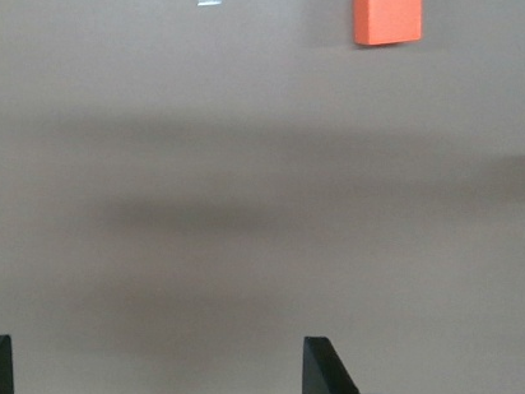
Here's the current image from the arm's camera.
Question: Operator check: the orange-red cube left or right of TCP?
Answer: Right

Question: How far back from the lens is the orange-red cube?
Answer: About 46.4 centimetres

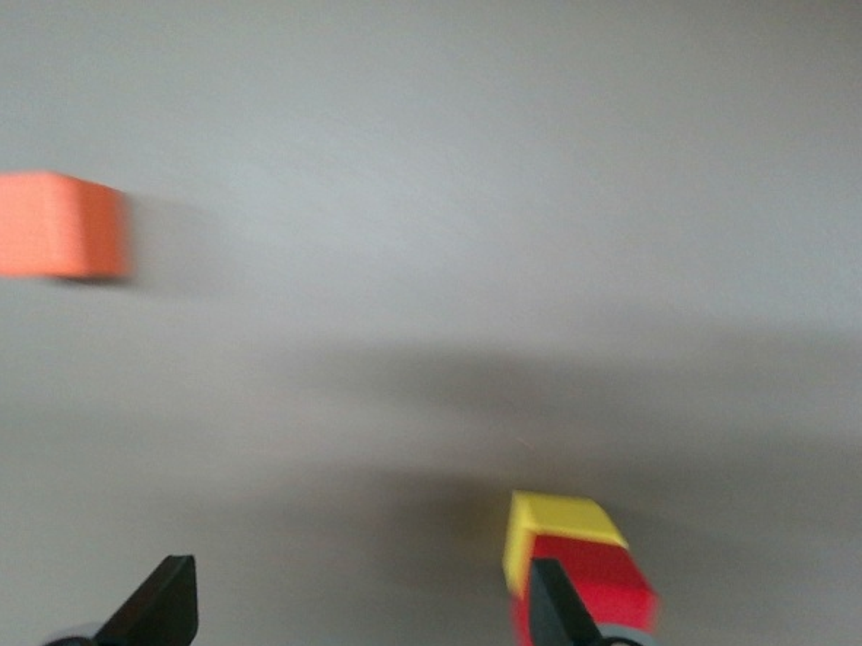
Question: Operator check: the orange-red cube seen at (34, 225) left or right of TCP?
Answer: Left

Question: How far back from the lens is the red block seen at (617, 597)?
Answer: About 25.2 centimetres

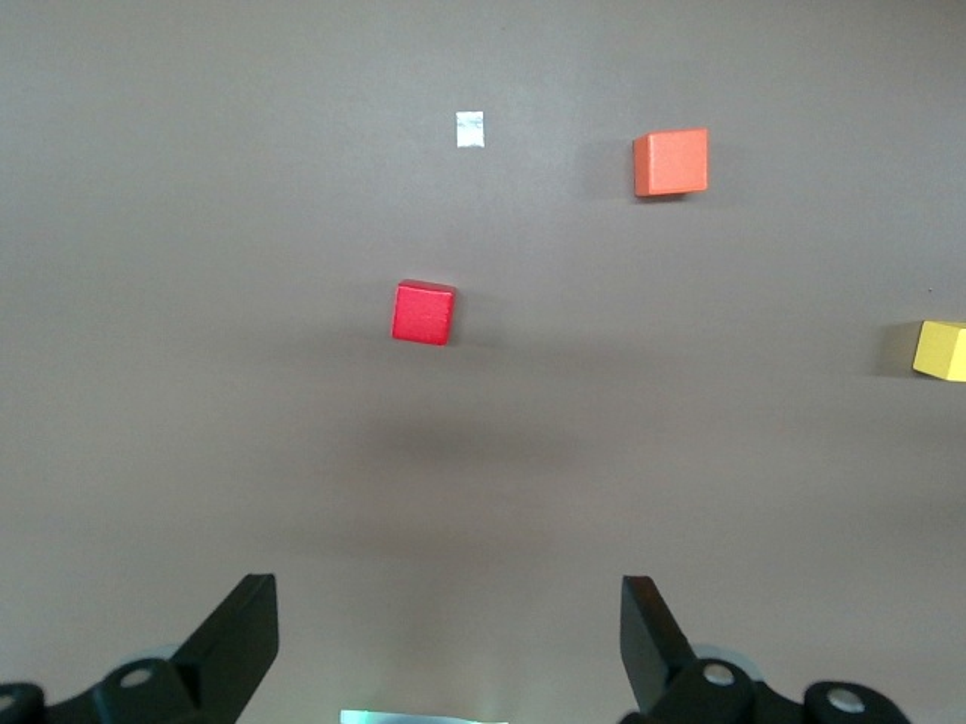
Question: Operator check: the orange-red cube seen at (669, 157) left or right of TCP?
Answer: Right

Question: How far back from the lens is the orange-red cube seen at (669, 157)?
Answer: About 48.5 centimetres

